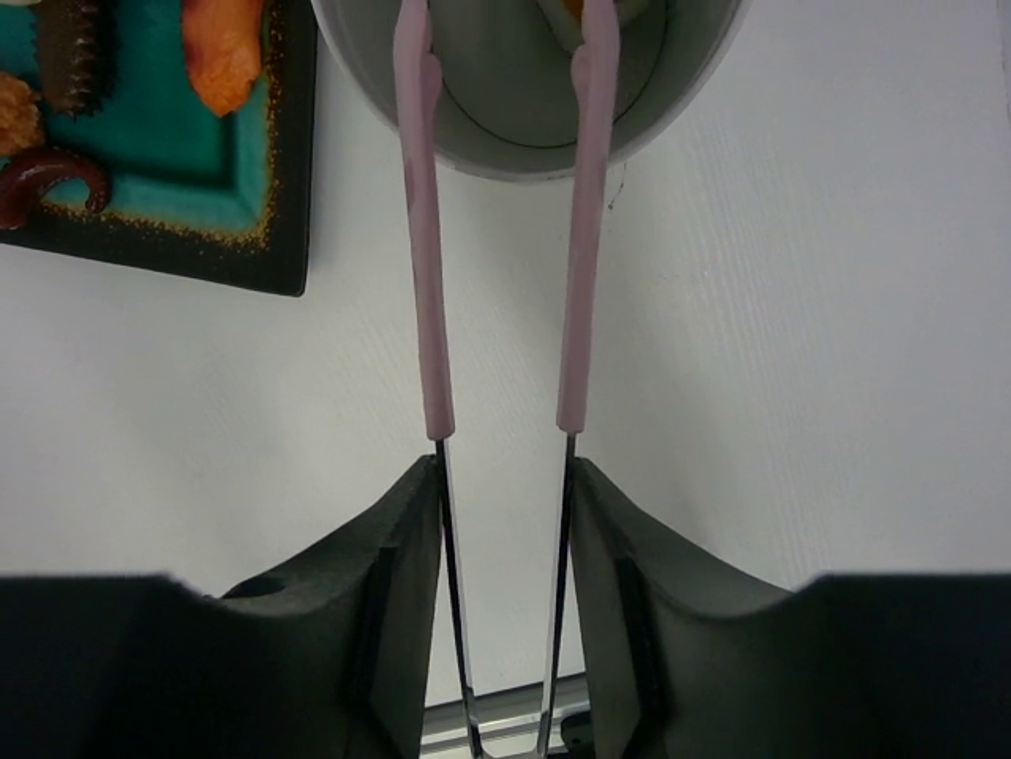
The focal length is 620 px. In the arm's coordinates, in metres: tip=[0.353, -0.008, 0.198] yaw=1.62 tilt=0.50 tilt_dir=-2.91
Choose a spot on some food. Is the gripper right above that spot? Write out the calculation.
Food: pixel (221, 48)
Going straight down, the gripper lands at: (543, 289)
Offset right in the image ≈ -0.136 m
Offset up in the image ≈ 0.111 m
Image right, in the arm's axes = (cos(yaw), sin(yaw)) = (cos(1.62), sin(1.62)) = (-0.049, 0.999)
Image up, in the arm's axes = (-sin(yaw), cos(yaw)) = (-0.999, -0.049)
Move = offset right × image right + offset up × image up = -0.136 × (-0.049, 0.999) + 0.111 × (-0.999, -0.049) = (-0.104, -0.141) m
New position = tip + move = (0.353, -0.008) + (-0.104, -0.141) = (0.249, -0.149) m
Length of the move = √((-0.104)² + (-0.141)²) = 0.175 m
Lined up (within 0.02 m)? 0.175 ≥ 0.02, so no
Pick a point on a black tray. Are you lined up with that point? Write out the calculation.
Black tray: pixel (158, 263)
Going straight down, the gripper lands at: (543, 289)
Offset right in the image ≈ -0.193 m
Offset up in the image ≈ 0.017 m
Image right, in the arm's axes = (cos(yaw), sin(yaw)) = (cos(1.62), sin(1.62)) = (-0.049, 0.999)
Image up, in the arm's axes = (-sin(yaw), cos(yaw)) = (-0.999, -0.049)
Move = offset right × image right + offset up × image up = -0.193 × (-0.049, 0.999) + 0.017 × (-0.999, -0.049) = (-0.008, -0.194) m
New position = tip + move = (0.353, -0.008) + (-0.008, -0.194) = (0.345, -0.202) m
Length of the move = √((-0.008)² + (-0.194)²) = 0.194 m
Lined up (within 0.02 m)? 0.194 ≥ 0.02, so no
